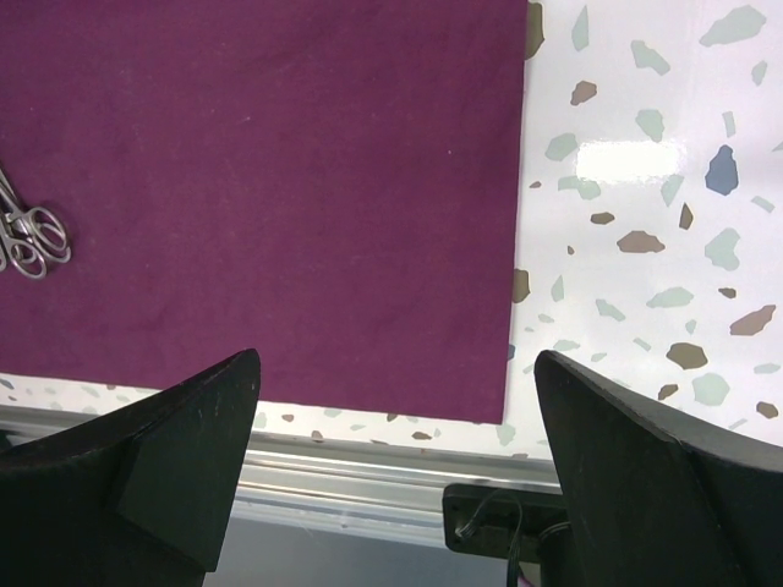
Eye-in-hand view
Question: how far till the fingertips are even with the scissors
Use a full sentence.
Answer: Moving straight along its axis, the tool tip reaches the level of the scissors after 14 cm.

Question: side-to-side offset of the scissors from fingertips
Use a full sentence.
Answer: Taken left-right from the claw, the scissors are located 23 cm left.

